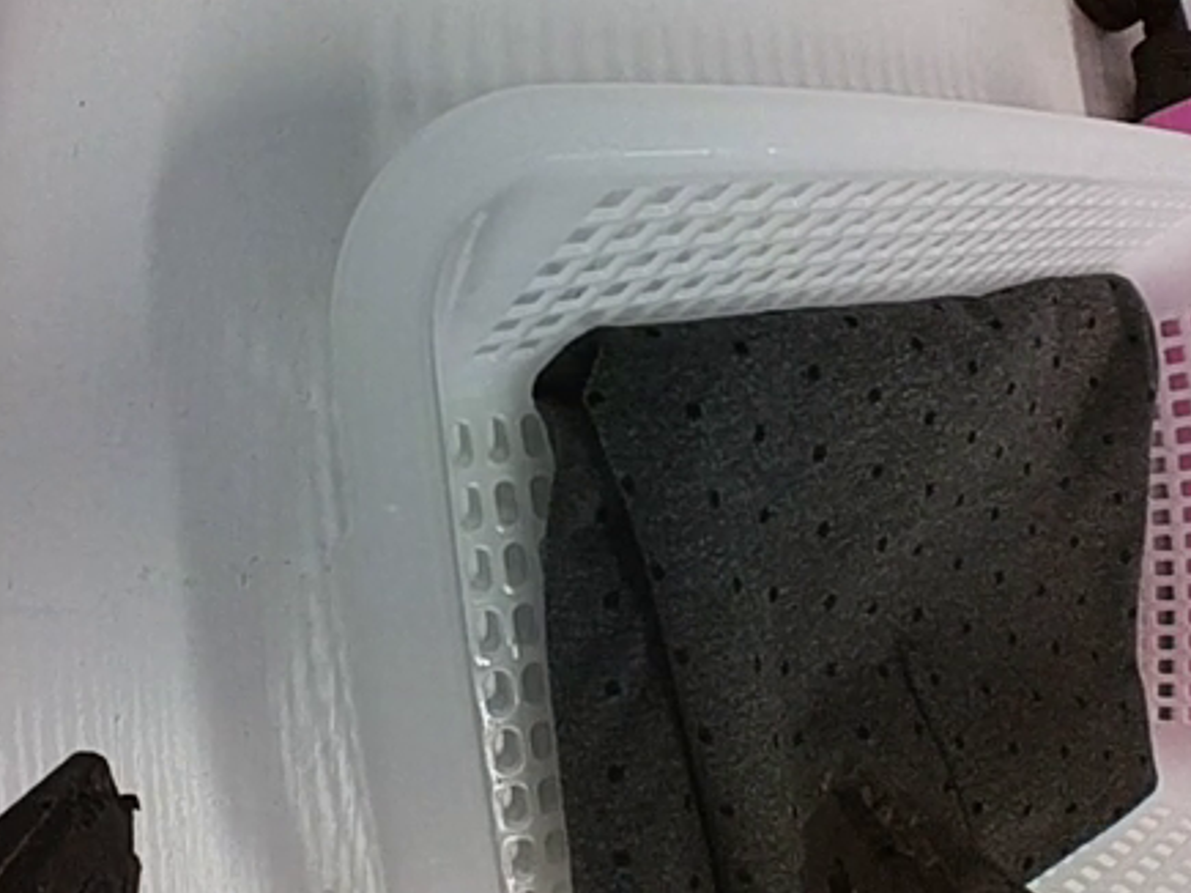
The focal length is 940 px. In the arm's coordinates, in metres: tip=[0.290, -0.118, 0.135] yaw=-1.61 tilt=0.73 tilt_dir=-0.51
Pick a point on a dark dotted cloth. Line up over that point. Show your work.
Dark dotted cloth: at (888, 543)
Spot straight below the gripper: (270, 650)
Error right in the picture ≈ 0.159 m
Error up in the picture ≈ 0.022 m
Picture right, in the arm's axes = (cos(yaw), sin(yaw)) = (cos(-1.61), sin(-1.61)) = (-0.039, -0.999)
Picture up, in the arm's axes = (-sin(yaw), cos(yaw)) = (0.999, -0.039)
Move = error right × picture right + error up × picture up = 0.159 × (-0.039, -0.999) + 0.022 × (0.999, -0.039) = (0.016, -0.160) m
Goal = tip + move = (0.290, -0.118) + (0.016, -0.160) = (0.306, -0.278) m
Distance to move = √(0.016² + (-0.160)²) = 0.161 m
Already lined up (within 0.02 m)? 0.161 ≥ 0.02, so no
